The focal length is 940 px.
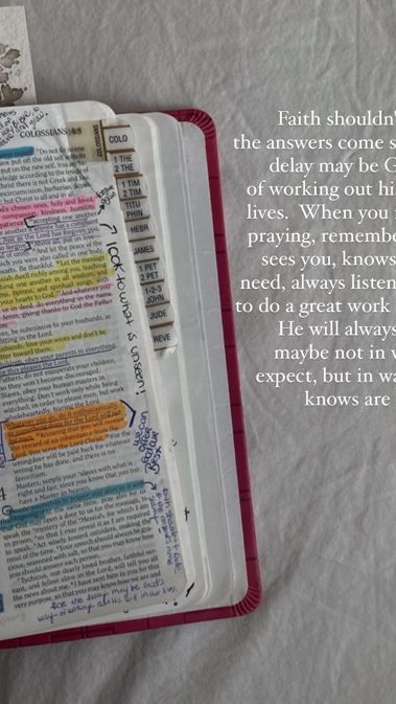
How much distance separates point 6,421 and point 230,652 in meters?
0.17

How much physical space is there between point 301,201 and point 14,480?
0.20 metres

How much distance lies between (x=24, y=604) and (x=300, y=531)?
14cm

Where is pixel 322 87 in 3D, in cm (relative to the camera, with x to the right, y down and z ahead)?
(6, -14, 47)

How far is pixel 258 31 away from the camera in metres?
0.47

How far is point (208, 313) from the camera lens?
1.55 ft

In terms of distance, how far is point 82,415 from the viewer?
444mm

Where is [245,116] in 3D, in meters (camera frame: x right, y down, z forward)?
(0.02, -0.12, 0.47)

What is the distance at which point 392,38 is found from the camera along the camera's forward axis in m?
0.47

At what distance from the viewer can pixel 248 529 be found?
0.47 metres

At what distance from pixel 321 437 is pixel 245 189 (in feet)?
0.43

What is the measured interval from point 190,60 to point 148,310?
130 millimetres

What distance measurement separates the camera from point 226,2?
18.6 inches

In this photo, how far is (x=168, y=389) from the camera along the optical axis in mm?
461

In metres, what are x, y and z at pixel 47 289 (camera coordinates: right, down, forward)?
(-0.07, -0.03, 0.44)

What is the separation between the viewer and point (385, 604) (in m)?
0.48

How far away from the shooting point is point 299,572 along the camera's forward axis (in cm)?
48

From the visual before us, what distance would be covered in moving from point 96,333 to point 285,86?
0.52ft
